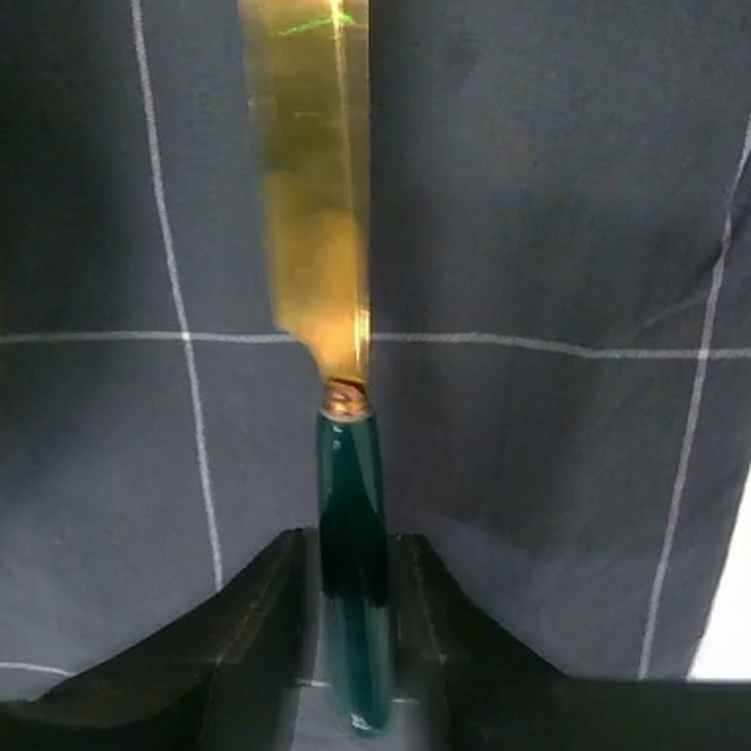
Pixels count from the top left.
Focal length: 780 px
(1) Determine the axial distance between the fingertips and the knife at (322, 241). I need it in cm.
Solution: 2.0 cm
(2) Looking at the image, how far left or right of the fingertips is the knife at (322, 241) (cm)?
Solution: 0.4 cm to the left
